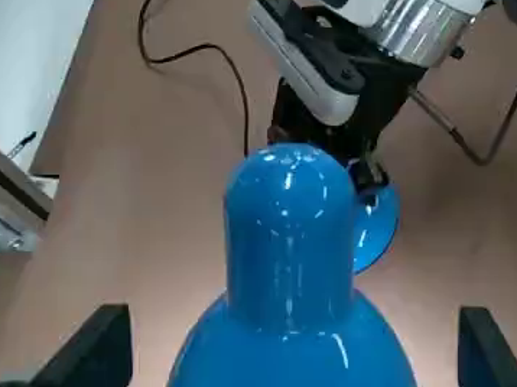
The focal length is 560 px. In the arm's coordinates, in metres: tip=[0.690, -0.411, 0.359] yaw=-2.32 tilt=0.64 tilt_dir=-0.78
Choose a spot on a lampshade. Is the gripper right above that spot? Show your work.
Lampshade: pixel (292, 358)
Where the gripper would land: (299, 323)
Error right in the picture ≈ -0.002 m
Error up in the picture ≈ -0.009 m
Picture right, in the arm's axes = (cos(yaw), sin(yaw)) = (cos(-2.32), sin(-2.32)) = (-0.681, -0.732)
Picture up, in the arm's axes = (-sin(yaw), cos(yaw)) = (0.732, -0.681)
Move = error right × picture right + error up × picture up = -0.002 × (-0.681, -0.732) + (-0.009) × (0.732, -0.681) = (-0.005, 0.008) m
New position = tip + move = (0.690, -0.411) + (-0.005, 0.008) = (0.685, -0.403) m
Distance to move = √((-0.005)² + 0.008²) = 0.009 m
Lined up (within 0.02 m)? 0.009 < 0.02, so yes
